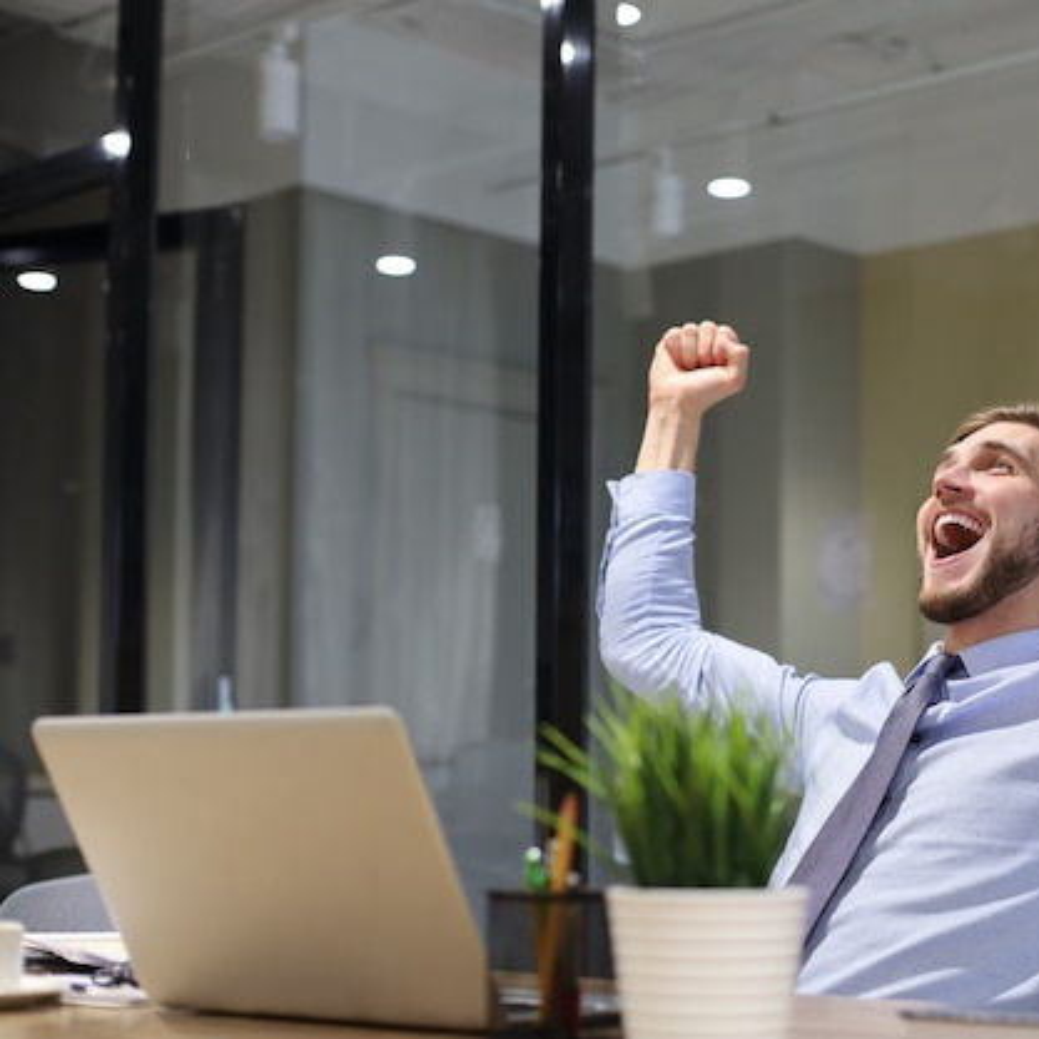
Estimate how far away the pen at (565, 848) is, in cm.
150.5
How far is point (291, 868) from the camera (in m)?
1.723
